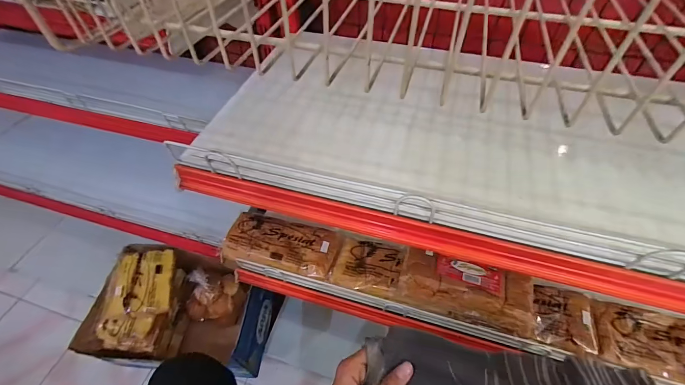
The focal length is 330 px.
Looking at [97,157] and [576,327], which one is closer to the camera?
[576,327]

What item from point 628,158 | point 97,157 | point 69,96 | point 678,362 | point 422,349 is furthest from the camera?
point 97,157

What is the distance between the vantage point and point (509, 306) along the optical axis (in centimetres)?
50.8

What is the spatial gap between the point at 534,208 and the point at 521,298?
0.20 meters

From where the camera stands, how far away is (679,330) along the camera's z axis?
1.754 ft

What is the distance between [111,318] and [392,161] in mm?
796

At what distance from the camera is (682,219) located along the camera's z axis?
373 mm

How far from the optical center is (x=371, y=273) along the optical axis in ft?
1.99

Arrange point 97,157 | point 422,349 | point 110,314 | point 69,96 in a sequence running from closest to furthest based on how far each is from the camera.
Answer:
point 422,349, point 69,96, point 110,314, point 97,157

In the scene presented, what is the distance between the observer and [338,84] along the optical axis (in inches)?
20.70

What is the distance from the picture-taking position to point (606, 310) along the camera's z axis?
0.56 m

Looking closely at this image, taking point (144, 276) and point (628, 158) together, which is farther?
point (144, 276)

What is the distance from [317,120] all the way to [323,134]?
0.04 meters

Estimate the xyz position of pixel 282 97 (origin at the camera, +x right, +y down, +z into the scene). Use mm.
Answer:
(-97, -154, 528)

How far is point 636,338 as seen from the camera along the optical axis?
529 mm

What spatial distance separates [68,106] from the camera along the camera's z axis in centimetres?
64.2

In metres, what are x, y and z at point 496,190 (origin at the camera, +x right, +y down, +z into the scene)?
(0.189, -0.002, 0.401)

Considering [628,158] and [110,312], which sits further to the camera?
[110,312]

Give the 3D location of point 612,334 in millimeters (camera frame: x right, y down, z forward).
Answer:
(439, 231, 533)

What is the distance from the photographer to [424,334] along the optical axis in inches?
14.80

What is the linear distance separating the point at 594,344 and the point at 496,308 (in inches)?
6.87

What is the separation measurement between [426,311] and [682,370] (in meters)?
0.38

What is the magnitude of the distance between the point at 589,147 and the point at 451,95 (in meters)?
0.21
